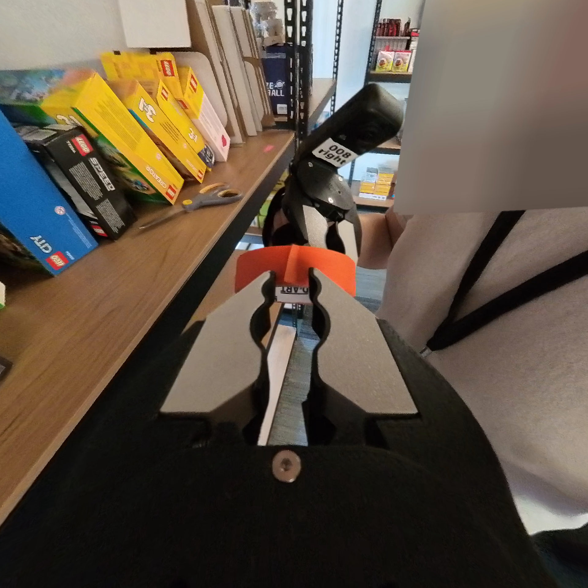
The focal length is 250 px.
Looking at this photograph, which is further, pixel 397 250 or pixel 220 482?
pixel 397 250

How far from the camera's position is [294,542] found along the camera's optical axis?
0.041 meters

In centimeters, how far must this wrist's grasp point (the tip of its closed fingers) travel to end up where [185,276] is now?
23.3

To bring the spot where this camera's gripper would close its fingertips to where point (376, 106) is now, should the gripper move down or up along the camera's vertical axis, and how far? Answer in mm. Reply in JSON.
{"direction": "up", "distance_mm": 129}

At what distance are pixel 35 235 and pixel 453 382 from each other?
1.677 feet

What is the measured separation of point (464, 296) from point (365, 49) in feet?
10.339

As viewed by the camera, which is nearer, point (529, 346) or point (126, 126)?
point (529, 346)

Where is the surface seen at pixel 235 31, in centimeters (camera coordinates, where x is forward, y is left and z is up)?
(52.1, 12.3, 55.5)

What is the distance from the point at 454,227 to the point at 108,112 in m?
0.455

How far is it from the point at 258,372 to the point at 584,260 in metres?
0.226

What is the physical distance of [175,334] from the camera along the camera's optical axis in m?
0.328

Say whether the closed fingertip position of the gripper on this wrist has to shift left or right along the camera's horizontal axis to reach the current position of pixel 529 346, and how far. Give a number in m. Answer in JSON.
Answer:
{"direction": "right", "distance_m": 0.183}

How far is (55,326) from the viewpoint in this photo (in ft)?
0.904

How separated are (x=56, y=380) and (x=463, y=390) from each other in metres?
0.388

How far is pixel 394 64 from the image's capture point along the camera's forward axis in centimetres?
196.2

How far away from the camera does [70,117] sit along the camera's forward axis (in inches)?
12.15

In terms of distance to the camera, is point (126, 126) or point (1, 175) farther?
point (126, 126)

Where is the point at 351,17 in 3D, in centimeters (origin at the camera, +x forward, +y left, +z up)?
(220.4, -51.0, 247.2)

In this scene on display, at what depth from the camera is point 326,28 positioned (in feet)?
7.461

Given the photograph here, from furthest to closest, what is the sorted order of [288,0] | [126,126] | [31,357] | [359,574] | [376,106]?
[288,0] > [126,126] > [31,357] > [376,106] > [359,574]

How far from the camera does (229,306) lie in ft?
0.337

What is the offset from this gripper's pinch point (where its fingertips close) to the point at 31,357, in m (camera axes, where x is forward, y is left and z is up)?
(0.096, 0.264, -0.079)

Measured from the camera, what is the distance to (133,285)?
1.049 ft

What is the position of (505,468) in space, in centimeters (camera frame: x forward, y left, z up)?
(23.0, -19.7, -16.2)

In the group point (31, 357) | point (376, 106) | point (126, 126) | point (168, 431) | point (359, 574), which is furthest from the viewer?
point (126, 126)

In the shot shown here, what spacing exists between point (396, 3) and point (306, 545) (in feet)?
10.949

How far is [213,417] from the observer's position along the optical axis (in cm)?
6.3
